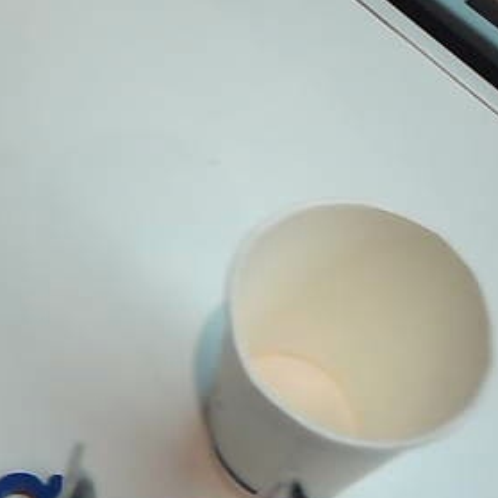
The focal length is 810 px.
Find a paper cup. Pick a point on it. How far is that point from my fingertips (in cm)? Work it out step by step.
Where the fingertips would meet: at (184, 495), depth ~ 9.6 cm
Paper cup: at (354, 347), depth ~ 26.8 cm
Ahead = object depth - fingertip depth = 26.8 - 9.6 = 17.2 cm
Right of the fingertips ~ 4.0 cm
Down from the fingertips ~ 1.8 cm
Total distance = sqrt(ahead**2 + right**2 + down**2) = sqrt(17.2**2 + 4.0**2 + 1.8**2) = 17.8 cm
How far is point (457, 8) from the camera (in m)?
0.45
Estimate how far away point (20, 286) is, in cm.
28.4
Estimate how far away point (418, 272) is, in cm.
23.7
